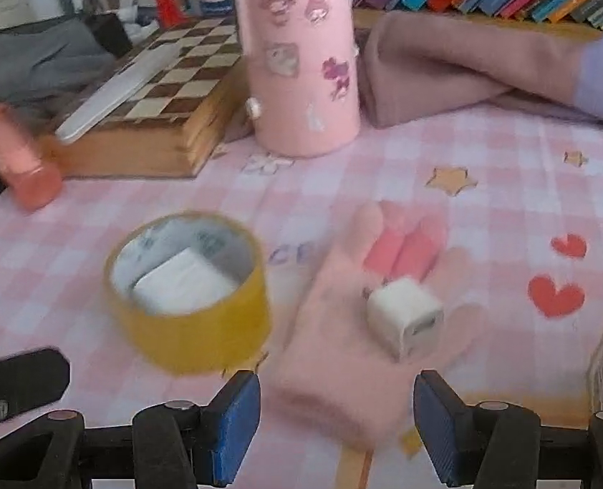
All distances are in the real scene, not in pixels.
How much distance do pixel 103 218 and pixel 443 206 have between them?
243 millimetres

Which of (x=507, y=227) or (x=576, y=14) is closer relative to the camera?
(x=507, y=227)

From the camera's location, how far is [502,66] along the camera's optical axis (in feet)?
1.347

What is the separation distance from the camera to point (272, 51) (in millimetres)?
352

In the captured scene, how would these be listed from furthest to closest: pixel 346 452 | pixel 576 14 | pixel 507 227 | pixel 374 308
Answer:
1. pixel 576 14
2. pixel 507 227
3. pixel 374 308
4. pixel 346 452

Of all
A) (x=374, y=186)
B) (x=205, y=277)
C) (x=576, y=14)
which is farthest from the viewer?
(x=576, y=14)

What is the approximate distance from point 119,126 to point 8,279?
0.141 m

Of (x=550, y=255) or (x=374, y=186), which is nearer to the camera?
(x=550, y=255)

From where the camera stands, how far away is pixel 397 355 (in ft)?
0.789

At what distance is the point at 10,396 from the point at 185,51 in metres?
0.442

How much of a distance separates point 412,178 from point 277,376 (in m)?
0.195

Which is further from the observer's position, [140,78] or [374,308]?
[140,78]

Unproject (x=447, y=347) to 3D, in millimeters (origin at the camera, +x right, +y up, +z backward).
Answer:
(71, -51, -253)

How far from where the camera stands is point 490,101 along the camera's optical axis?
44.3cm

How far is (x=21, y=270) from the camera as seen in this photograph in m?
0.345

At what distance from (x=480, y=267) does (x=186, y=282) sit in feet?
0.545

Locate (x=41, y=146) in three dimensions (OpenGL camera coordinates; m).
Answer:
(-0.215, 0.081, -0.401)

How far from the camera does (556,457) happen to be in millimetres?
78

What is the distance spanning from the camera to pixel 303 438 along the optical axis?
0.231m

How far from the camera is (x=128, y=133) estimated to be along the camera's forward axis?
38.4cm

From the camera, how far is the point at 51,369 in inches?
5.61

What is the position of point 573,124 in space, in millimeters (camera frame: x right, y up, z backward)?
(232, 105, -411)

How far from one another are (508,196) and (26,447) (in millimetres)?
335
